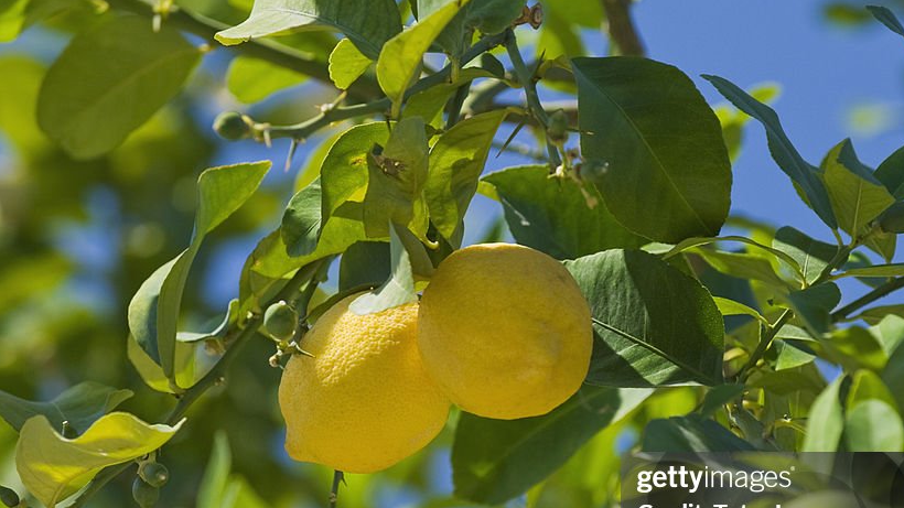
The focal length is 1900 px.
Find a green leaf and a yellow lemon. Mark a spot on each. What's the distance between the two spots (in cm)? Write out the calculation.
Green leaf: at (174, 273), depth ≈ 74.8 cm
Yellow lemon: at (505, 331), depth ≈ 69.3 cm
Gap in the image plane ≈ 13.3 cm
Depth gap = 74.8 − 69.3 = 5.5 cm
Distance = √(gap in the image plane² + depth gap²) = √(13.3² + 5.5²) = 14.4 cm
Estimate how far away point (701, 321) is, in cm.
75.5
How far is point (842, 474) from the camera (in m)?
0.62
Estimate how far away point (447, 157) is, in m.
0.74
